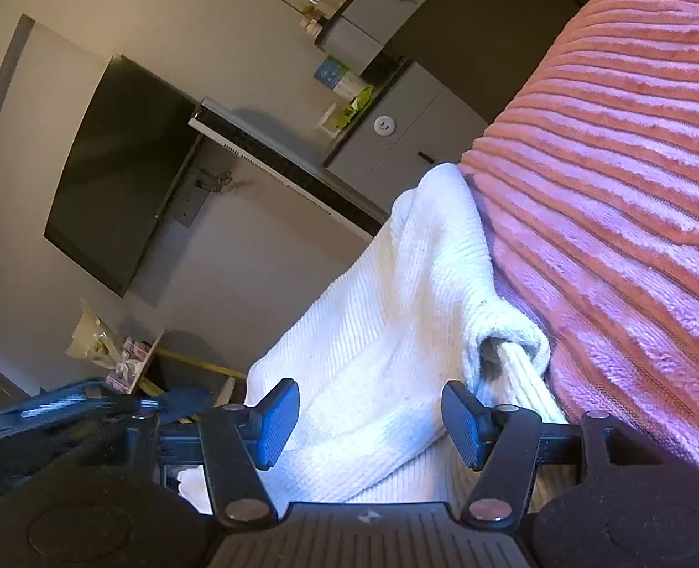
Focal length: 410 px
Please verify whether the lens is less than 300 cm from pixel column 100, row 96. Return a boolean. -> true
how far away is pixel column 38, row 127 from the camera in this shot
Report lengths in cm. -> around 138.8 cm
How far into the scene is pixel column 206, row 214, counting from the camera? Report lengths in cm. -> around 167.3 cm
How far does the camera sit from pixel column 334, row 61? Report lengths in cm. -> around 126.2 cm
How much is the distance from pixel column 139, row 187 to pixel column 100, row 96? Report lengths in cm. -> around 43.4 cm
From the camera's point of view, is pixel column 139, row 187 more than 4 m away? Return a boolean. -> false
